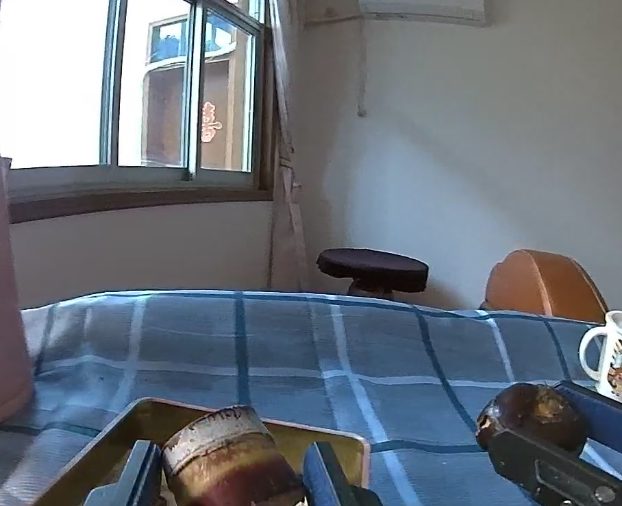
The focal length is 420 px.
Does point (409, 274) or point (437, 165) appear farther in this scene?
point (437, 165)

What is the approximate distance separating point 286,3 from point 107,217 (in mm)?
1701

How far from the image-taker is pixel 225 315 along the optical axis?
1.388 ft

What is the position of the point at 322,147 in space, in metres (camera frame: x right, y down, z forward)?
(0.092, -0.704, 2.747)

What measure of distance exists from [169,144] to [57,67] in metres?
0.709

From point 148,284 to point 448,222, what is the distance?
1817mm

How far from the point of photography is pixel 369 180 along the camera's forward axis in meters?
2.684

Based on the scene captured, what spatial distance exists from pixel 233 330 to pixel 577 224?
257.4 centimetres

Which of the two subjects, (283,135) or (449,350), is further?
(283,135)

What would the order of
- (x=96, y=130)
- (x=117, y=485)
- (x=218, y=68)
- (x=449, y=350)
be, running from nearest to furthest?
(x=117, y=485)
(x=449, y=350)
(x=96, y=130)
(x=218, y=68)

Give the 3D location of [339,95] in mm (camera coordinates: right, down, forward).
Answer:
(220, -1045, 2663)

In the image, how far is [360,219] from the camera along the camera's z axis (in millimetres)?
2734

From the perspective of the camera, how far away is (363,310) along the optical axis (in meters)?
0.463

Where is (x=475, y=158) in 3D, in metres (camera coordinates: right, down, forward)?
(1.025, -0.619, 2.443)

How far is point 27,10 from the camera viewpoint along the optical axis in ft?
3.123

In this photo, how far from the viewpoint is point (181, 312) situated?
414 mm

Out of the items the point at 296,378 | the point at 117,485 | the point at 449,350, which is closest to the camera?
the point at 117,485

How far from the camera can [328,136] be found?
2.724 meters

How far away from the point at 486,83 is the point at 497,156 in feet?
1.515

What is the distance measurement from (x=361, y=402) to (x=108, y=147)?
1373 millimetres

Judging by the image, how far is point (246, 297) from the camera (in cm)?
45.2

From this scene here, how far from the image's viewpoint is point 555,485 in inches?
3.91

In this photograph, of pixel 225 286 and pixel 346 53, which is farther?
pixel 346 53
